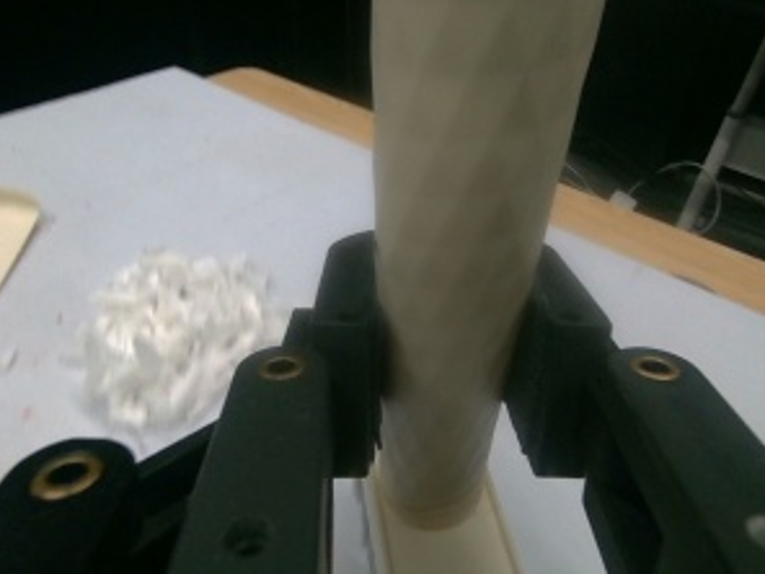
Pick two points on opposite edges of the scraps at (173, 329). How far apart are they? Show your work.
Physical size ≈ 11.7 cm
Edges: (99, 404), (245, 258)
Size in the image = √((245 - 99)² + (404 - 258)²) = 206 px
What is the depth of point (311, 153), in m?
0.47
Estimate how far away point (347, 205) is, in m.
0.41
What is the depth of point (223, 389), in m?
0.27
